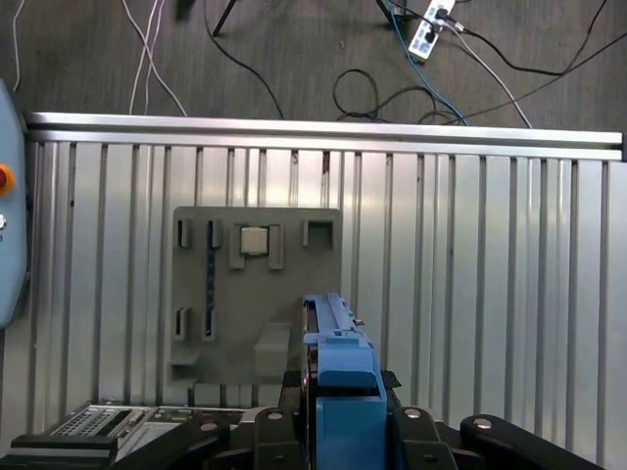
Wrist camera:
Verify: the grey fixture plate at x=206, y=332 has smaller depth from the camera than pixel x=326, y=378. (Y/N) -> N
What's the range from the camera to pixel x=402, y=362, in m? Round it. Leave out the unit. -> 0.49
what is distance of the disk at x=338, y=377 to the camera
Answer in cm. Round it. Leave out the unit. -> 12
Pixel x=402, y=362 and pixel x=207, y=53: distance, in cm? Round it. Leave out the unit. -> 127
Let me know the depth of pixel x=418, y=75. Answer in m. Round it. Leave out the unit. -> 1.36
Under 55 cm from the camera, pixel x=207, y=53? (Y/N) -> N
